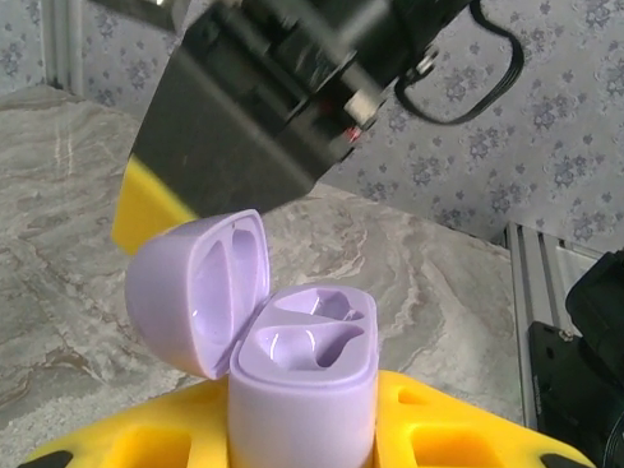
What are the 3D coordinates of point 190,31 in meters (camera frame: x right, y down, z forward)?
(-0.038, -0.064, 0.154)

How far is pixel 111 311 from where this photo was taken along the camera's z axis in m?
0.421

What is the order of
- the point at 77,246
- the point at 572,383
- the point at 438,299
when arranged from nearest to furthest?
the point at 572,383 → the point at 77,246 → the point at 438,299

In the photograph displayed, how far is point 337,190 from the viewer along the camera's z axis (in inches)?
26.63

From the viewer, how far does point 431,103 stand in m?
0.668

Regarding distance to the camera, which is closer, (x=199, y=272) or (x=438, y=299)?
(x=199, y=272)

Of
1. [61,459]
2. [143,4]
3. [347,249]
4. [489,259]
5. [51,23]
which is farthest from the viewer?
[51,23]

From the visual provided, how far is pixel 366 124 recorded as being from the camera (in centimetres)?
16.6

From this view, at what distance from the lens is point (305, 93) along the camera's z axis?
0.159 meters

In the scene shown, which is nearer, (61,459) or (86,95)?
(61,459)

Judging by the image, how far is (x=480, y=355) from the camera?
0.485 metres

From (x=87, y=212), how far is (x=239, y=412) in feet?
1.664

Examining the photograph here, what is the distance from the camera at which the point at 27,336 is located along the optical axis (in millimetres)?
381

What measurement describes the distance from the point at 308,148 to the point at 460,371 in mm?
363

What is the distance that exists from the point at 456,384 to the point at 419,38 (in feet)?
1.117

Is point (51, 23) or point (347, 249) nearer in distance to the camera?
point (347, 249)

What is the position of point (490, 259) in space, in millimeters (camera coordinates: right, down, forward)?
(221, 31, 628)

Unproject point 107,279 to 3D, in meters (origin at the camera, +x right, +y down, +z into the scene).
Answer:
(-0.185, 0.041, 0.448)

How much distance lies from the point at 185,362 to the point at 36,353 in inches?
14.31

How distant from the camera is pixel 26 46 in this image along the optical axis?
718mm

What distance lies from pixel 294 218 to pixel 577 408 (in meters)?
0.339

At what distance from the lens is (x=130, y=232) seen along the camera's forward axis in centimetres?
16.6
